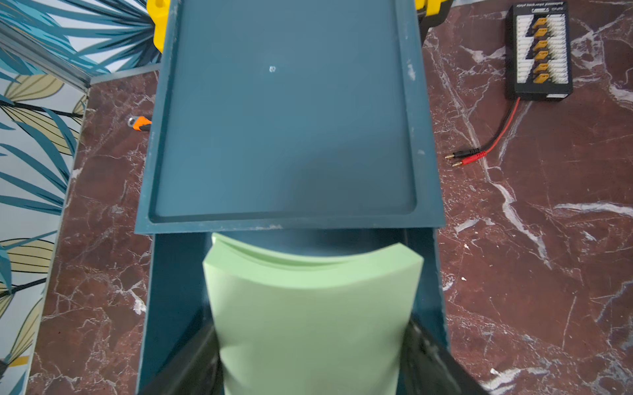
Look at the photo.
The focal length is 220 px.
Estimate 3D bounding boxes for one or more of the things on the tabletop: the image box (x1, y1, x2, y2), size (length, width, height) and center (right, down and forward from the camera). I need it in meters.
black parallel charging board: [506, 1, 573, 101], [0.144, 0.074, 0.022], [0.317, -0.195, 0.328] m

